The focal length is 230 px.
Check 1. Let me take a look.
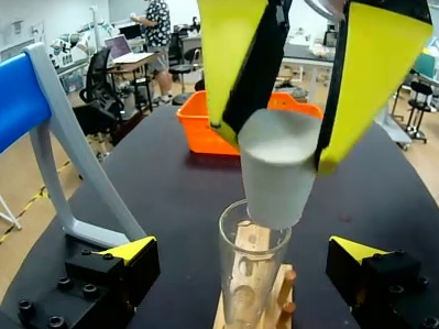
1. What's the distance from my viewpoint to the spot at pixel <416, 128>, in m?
1.85 meters.
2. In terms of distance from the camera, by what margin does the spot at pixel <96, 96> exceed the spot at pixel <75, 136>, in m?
1.15 meters.
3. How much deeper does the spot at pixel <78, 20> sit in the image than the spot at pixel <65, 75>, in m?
1.67 meters.
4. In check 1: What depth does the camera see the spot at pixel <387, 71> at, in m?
0.06 meters.
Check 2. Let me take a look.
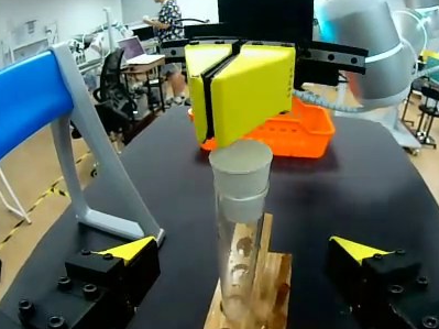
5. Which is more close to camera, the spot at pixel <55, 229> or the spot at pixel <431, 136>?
The spot at pixel <55, 229>.
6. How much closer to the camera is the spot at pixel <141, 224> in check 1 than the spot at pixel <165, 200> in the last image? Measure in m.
0.05 meters.
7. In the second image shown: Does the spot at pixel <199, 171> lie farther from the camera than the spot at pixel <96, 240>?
Yes.
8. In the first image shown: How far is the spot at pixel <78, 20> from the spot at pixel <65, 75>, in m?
3.12 meters.
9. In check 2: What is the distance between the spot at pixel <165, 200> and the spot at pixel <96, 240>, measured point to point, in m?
0.14 meters.
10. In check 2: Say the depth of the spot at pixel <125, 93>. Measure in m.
1.65 meters.
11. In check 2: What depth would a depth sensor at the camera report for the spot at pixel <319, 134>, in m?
0.41 meters.
